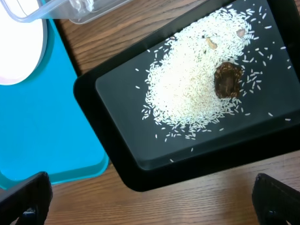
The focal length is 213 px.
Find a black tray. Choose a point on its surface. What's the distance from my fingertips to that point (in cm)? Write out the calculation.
Where the fingertips would meet: at (150, 184), depth ≈ 9.5 cm
Black tray: at (257, 120), depth ≈ 26.8 cm
Forward = object depth - fingertip depth = 26.8 - 9.5 = 17.3 cm
Right of the fingertips ≈ 13.5 cm
Down from the fingertips ≈ -1.7 cm
Total distance = sqrt(forward^2 + right^2 + down^2) = sqrt(17.3^2 + 13.5^2 + (-1.7)^2) = 22.0 cm
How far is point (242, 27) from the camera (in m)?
0.241
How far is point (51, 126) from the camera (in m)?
0.369
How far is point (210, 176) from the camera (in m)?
0.312
